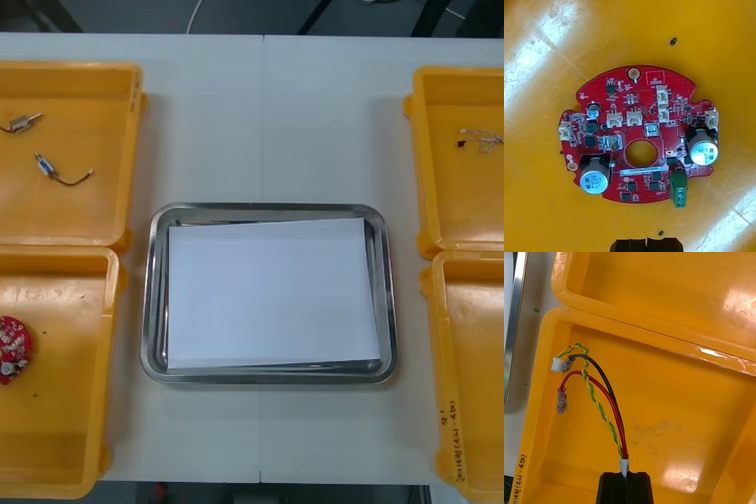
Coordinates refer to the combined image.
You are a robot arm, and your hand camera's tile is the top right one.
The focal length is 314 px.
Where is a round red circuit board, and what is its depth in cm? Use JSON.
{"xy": [638, 133], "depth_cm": 18.0}
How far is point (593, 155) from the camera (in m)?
0.183
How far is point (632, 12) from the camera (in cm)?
17.3
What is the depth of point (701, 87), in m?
0.185
